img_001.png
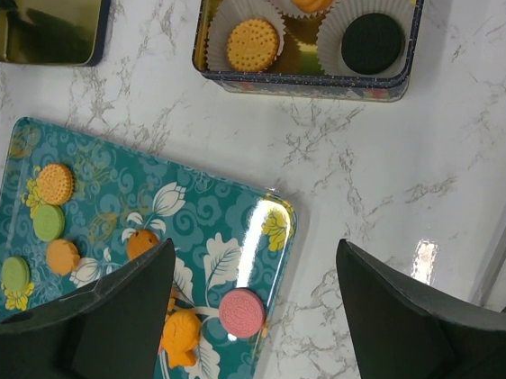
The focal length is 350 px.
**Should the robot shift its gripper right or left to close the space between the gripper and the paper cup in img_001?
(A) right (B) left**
A

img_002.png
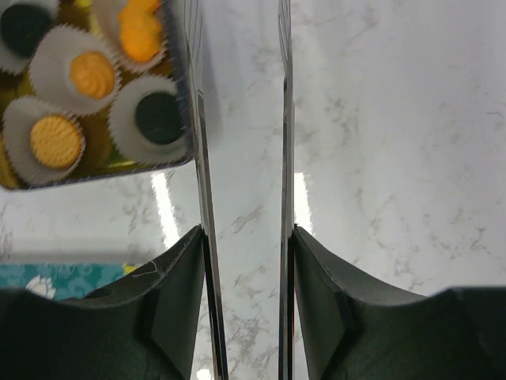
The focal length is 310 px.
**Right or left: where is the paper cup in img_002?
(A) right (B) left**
B

